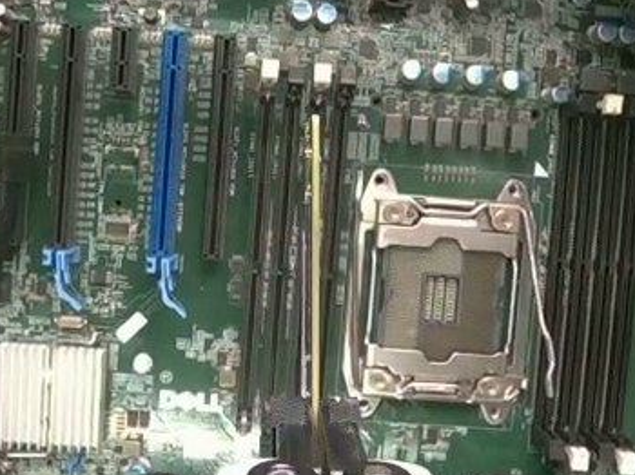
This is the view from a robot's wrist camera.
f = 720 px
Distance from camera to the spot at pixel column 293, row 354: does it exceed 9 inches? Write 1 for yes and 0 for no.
1
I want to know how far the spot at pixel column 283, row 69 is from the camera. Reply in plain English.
Somewhere near 11.4 inches.
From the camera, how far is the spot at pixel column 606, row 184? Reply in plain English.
It's roughly 11.9 inches from the lens.
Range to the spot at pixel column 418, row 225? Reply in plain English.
That's 11.7 inches.
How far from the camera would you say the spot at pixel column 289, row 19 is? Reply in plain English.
Looks like 11.4 inches.
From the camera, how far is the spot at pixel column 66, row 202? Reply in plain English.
The camera is 11.1 inches from the spot at pixel column 66, row 202.
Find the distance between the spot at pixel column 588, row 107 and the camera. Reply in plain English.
Looks like 11.3 inches.
